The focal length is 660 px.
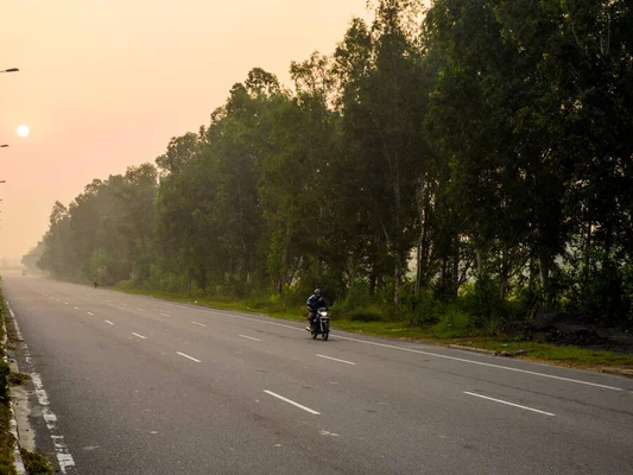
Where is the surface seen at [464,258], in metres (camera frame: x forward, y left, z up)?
(39.72, -8.84, -1.24)

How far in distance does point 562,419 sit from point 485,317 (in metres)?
17.0

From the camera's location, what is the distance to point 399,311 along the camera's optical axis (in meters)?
32.2

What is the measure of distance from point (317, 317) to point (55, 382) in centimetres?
1174

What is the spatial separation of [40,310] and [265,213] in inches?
686

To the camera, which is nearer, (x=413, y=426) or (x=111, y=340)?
(x=413, y=426)

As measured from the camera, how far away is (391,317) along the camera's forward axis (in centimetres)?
3218

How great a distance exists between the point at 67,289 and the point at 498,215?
62496 mm

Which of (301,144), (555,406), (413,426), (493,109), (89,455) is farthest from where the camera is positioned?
(301,144)

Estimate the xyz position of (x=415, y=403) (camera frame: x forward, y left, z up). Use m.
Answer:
(11.43, -1.69, -2.84)

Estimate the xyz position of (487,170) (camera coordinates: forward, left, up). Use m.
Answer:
(28.20, -7.23, 2.84)

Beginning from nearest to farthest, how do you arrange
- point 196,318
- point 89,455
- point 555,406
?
point 89,455 < point 555,406 < point 196,318

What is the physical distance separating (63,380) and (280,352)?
6.97 m

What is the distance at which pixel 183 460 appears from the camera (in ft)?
25.0

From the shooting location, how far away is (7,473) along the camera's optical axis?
652cm

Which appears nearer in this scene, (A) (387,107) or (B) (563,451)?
(B) (563,451)

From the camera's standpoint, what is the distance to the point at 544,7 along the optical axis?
23073mm

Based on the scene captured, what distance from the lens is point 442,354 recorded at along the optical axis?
65.9 feet

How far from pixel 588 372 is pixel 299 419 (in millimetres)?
9751

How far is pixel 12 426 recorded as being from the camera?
874 cm

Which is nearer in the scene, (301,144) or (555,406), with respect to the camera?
(555,406)

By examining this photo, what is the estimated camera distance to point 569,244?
27.5m

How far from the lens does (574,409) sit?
11.2 meters
